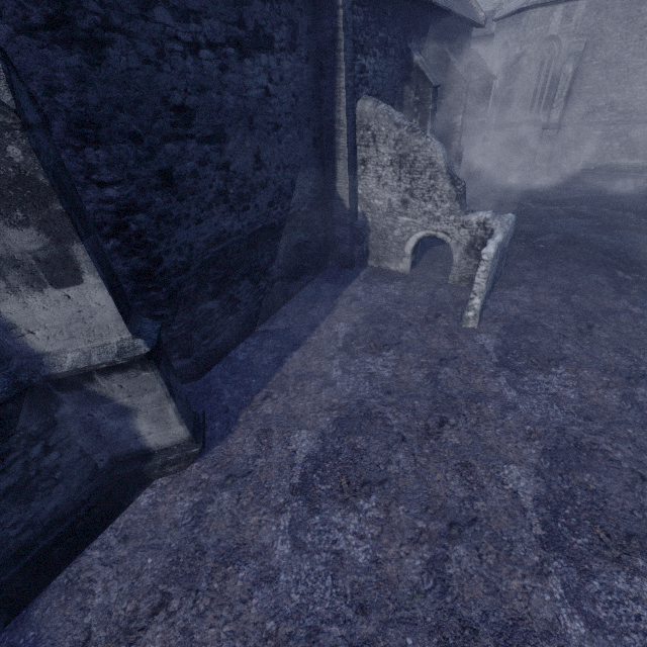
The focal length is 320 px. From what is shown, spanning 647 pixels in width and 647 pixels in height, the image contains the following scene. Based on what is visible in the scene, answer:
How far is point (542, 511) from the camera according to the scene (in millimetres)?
4383

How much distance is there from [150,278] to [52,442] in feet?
9.05

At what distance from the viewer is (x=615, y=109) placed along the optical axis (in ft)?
54.6

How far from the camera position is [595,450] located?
5.02 m

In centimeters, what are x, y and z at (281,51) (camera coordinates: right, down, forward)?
(-88, -572, 680)

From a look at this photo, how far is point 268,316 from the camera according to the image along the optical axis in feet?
28.7

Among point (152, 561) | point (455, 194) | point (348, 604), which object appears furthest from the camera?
point (455, 194)

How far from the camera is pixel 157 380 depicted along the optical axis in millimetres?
4418

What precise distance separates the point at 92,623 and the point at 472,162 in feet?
75.0

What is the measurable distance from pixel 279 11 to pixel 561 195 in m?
15.1

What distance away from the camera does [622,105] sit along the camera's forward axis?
53.9 feet

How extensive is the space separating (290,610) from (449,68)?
17637mm

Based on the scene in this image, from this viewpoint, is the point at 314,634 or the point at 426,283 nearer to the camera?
the point at 314,634

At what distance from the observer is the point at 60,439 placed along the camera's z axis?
4195mm

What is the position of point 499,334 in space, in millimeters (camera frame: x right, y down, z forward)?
(4073, 245, 7469)

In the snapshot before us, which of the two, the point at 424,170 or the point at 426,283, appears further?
the point at 426,283

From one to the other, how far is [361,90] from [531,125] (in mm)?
16206

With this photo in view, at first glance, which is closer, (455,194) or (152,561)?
(152,561)

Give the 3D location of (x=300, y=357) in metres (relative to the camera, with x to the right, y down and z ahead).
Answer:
(-0.52, 0.77, 7.38)

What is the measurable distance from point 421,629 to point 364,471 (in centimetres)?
188

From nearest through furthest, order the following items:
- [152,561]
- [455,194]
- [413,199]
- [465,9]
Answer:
[152,561] < [455,194] < [413,199] < [465,9]

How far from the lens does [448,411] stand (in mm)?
5824

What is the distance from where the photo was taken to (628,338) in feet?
23.0
